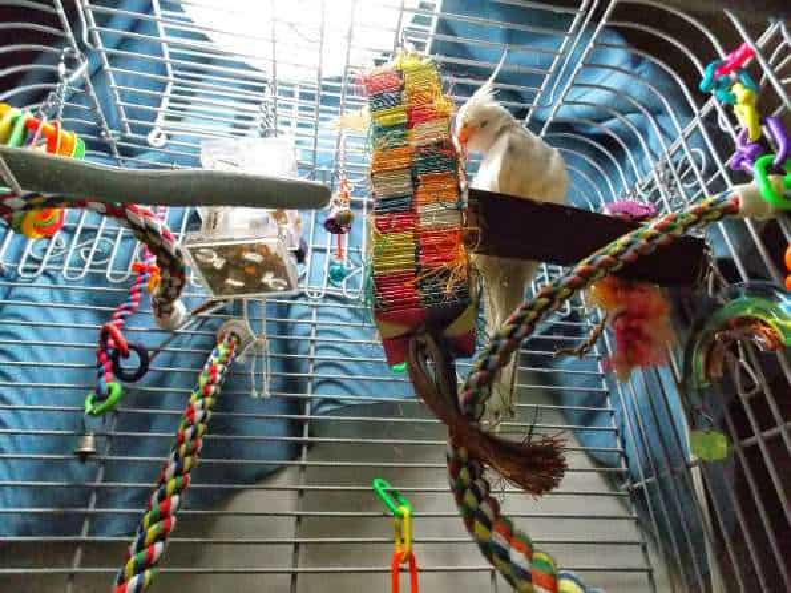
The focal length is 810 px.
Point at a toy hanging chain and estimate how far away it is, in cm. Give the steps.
Location: (750, 133)
Opposite edges: (726, 56), (790, 287)
Apparent size = sqrt((790 - 726)^2 + (287 - 56)^2) = 240 px
Real size ≈ 18.1 cm
Distance from the camera = focal length * real size / apparent size = 810 * 18.1 / 240 = 61.1 cm
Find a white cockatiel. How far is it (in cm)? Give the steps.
Location: (512, 178)
Opposite edges: (504, 56), (509, 412)
Apparent size = sqrt((509 - 504)^2 + (412 - 56)^2) = 356 px
Real size ≈ 28.2 cm
Distance from the camera = focal length * real size / apparent size = 810 * 28.2 / 356 = 64.2 cm
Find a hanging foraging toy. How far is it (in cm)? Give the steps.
Location: (415, 212)
Opposite edges: (404, 52), (404, 360)
Apparent size = 360 - 52 = 308 px
Real size ≈ 21.5 cm
Distance from the camera = focal length * real size / apparent size = 810 * 21.5 / 308 = 56.5 cm
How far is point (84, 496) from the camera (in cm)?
68.6
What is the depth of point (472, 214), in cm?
58.3
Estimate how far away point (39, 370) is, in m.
0.732
